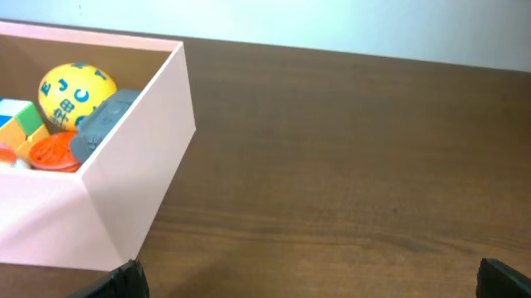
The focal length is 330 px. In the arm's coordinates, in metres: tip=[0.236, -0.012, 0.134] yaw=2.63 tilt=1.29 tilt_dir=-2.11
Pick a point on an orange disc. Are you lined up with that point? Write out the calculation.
Orange disc: pixel (49, 156)
Going straight down, the gripper lands: below the image
Gap right in the image ~ -0.215 m
Gap up in the image ~ 0.167 m
Image right, in the arm's axes = (cos(yaw), sin(yaw)) = (cos(2.63), sin(2.63)) = (-0.872, 0.490)
Image up, in the arm's axes = (-sin(yaw), cos(yaw)) = (-0.490, -0.872)
Move = gap right * image right + gap up * image up = -0.215 * (-0.872, 0.490) + 0.167 * (-0.490, -0.872) = (0.106, -0.251) m
Target = tip + move = (0.236, -0.012) + (0.106, -0.251) = (0.342, -0.263) m
Length of the move = sqrt(0.106**2 + (-0.251)**2) = 0.272 m
Lined up (within 0.02 m)? 0.272 >= 0.02, so no
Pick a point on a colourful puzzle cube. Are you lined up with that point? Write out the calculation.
Colourful puzzle cube: pixel (16, 127)
Going straight down, the gripper lands: below the image
Gap right in the image ~ -0.247 m
Gap up in the image ~ 0.183 m
Image right, in the arm's axes = (cos(yaw), sin(yaw)) = (cos(2.63), sin(2.63)) = (-0.872, 0.490)
Image up, in the arm's axes = (-sin(yaw), cos(yaw)) = (-0.490, -0.872)
Move = gap right * image right + gap up * image up = -0.247 * (-0.872, 0.490) + 0.183 * (-0.490, -0.872) = (0.126, -0.281) m
Target = tip + move = (0.236, -0.012) + (0.126, -0.281) = (0.362, -0.293) m
Length of the move = sqrt(0.126**2 + (-0.281)**2) = 0.308 m
Lined up (within 0.02 m)? 0.308 >= 0.02, so no
